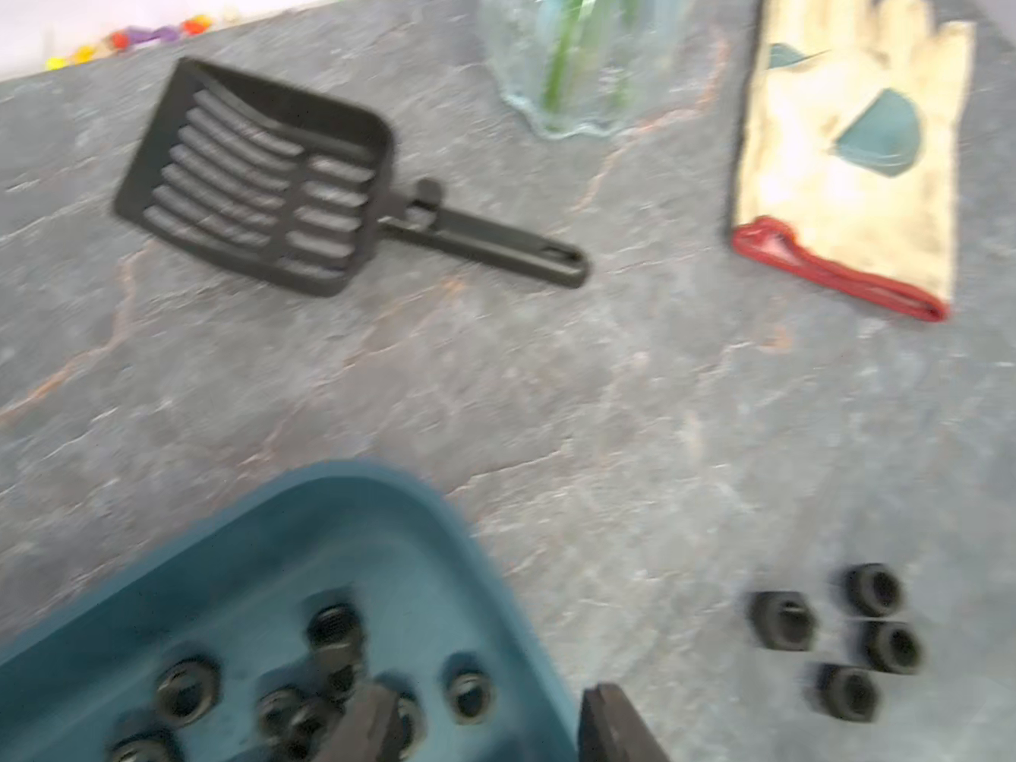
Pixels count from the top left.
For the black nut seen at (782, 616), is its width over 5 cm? No
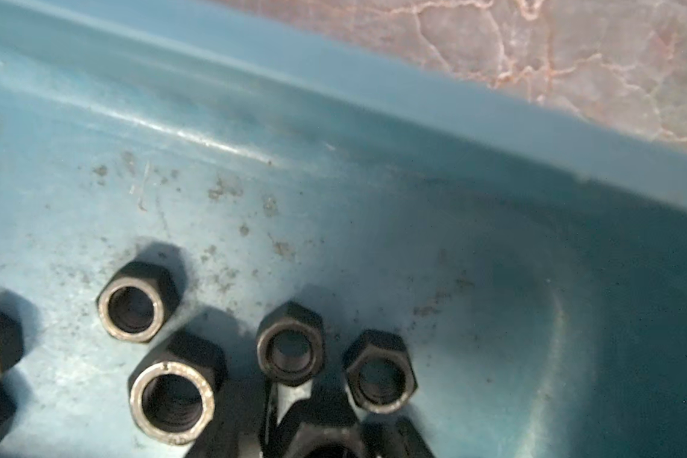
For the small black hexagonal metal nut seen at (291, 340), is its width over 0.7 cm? Yes
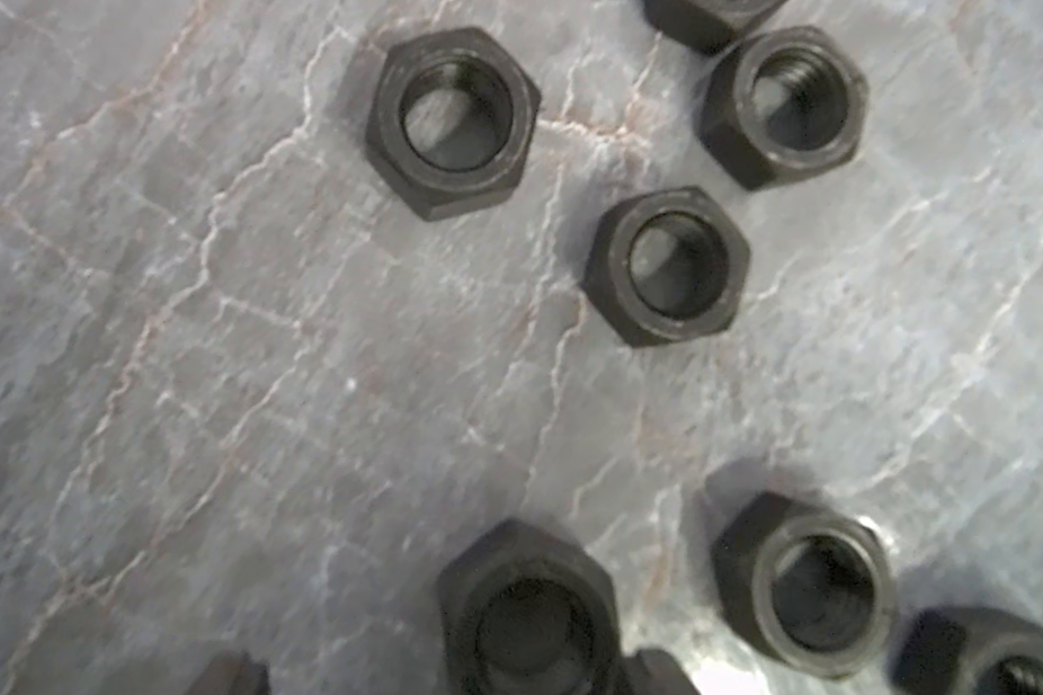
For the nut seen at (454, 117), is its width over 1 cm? Yes
